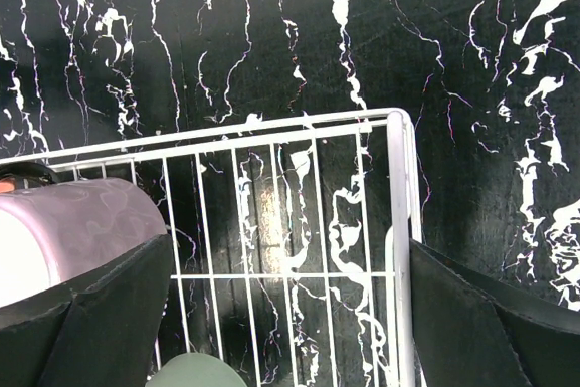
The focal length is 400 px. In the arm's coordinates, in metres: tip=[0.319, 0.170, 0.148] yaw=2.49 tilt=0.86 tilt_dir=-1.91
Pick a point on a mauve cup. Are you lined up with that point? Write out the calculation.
Mauve cup: pixel (28, 240)
Spot straight below the gripper: (347, 212)
Gap right in the picture ≈ -0.133 m
Gap up in the picture ≈ -0.005 m
Picture right, in the arm's axes = (cos(yaw), sin(yaw)) = (cos(2.49), sin(2.49)) = (-0.795, 0.606)
Picture up, in the arm's axes = (-sin(yaw), cos(yaw)) = (-0.606, -0.795)
Move = gap right × picture right + gap up × picture up = -0.133 × (-0.795, 0.606) + (-0.005) × (-0.606, -0.795) = (0.109, -0.077) m
New position = tip + move = (0.319, 0.170) + (0.109, -0.077) = (0.428, 0.093) m
Length of the move = √(0.109² + (-0.077)²) = 0.133 m
Lined up (within 0.02 m)? 0.133 ≥ 0.02, so no
